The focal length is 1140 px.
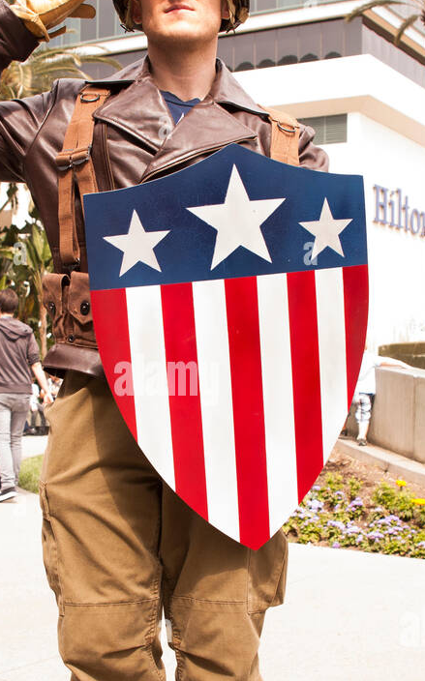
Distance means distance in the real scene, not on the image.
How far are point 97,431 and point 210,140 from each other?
2.12ft

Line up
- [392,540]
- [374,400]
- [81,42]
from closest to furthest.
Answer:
1. [392,540]
2. [374,400]
3. [81,42]

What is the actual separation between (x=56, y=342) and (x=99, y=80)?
23.2 inches

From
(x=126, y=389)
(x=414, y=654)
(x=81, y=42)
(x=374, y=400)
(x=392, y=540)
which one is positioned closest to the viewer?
(x=126, y=389)

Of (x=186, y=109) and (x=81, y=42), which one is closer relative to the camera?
(x=186, y=109)

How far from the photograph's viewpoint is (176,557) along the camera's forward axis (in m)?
2.42

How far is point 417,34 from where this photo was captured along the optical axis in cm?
3828

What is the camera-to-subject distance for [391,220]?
117ft

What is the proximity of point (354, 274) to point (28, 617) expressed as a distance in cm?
303

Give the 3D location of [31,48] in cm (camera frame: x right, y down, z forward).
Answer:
(-41, -65, 259)

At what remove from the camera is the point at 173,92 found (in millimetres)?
2584

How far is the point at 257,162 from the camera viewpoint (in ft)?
7.43

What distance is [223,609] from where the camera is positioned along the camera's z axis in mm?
2319

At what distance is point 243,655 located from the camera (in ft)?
7.59

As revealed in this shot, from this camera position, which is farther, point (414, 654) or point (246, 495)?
point (414, 654)

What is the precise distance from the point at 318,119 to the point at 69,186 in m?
33.1

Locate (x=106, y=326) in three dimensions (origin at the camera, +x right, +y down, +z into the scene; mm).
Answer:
(-213, -28, 2271)

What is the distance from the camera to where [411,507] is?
7240 millimetres

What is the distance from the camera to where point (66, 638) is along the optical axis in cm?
230

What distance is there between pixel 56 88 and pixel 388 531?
4.80m

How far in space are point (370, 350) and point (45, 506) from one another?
24272mm

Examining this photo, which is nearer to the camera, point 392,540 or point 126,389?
point 126,389

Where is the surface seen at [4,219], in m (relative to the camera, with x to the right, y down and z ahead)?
(-7.97, -4.64, 43.65)
